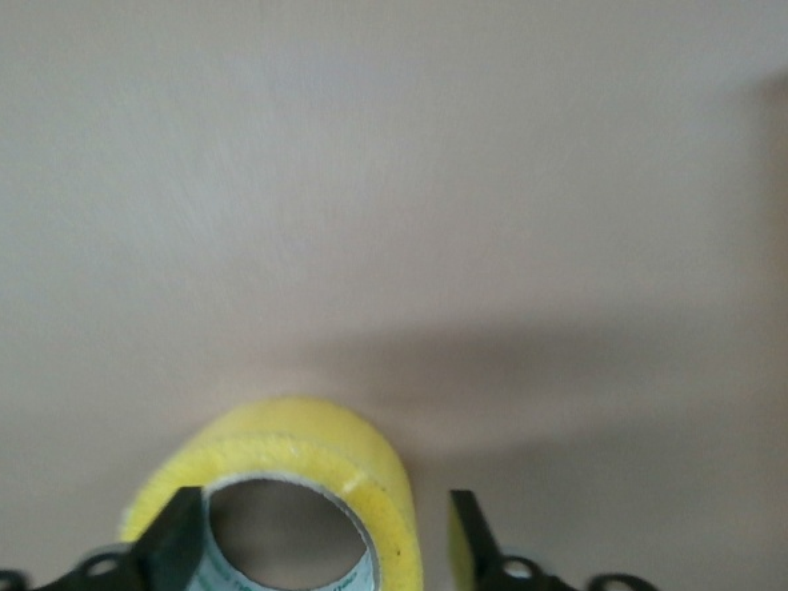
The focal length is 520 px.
### Q: how far are the fingertips from the tape near 310,443 (cm)?
2.3

